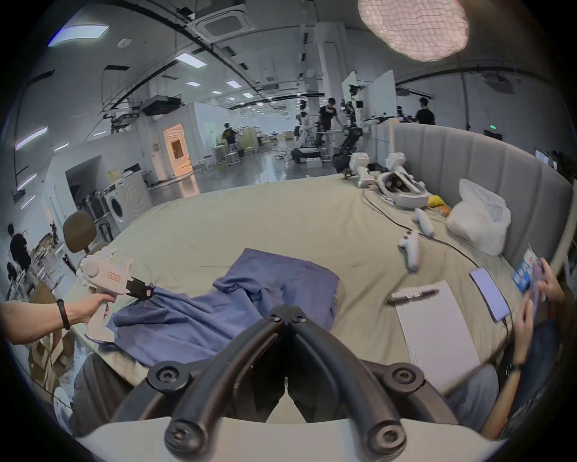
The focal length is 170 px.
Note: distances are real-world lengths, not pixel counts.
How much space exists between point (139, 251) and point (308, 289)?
74.3cm

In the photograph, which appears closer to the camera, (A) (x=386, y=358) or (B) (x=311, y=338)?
(B) (x=311, y=338)

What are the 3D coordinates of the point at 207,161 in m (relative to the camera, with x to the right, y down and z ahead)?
(-3.134, -2.678, 5.787)

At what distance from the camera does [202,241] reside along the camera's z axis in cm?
57.0

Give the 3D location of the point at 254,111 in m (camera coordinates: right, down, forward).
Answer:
(-1.437, -4.943, 5.861)

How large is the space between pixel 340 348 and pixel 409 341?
27.9 cm

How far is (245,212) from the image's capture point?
732 millimetres

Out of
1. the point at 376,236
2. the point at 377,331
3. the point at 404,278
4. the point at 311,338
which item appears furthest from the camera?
the point at 376,236

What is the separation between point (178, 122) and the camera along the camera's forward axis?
507.9cm

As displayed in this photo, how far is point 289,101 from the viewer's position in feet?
18.491

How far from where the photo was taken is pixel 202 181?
13.746 feet

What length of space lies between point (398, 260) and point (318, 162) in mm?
3345

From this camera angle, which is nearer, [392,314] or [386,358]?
[386,358]

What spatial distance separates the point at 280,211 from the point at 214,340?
0.532 m

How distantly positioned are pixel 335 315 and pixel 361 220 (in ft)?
1.216

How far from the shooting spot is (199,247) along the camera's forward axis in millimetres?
540

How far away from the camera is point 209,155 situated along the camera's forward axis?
229.44 inches

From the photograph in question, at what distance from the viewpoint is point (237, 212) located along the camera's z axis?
743mm

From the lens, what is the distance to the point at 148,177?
540.4 centimetres

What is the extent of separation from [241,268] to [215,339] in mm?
192

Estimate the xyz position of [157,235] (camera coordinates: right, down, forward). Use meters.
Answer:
(-0.633, 0.020, 0.669)

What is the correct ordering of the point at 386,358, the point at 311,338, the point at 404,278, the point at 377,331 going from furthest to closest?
the point at 404,278
the point at 377,331
the point at 386,358
the point at 311,338

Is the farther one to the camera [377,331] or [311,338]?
[377,331]
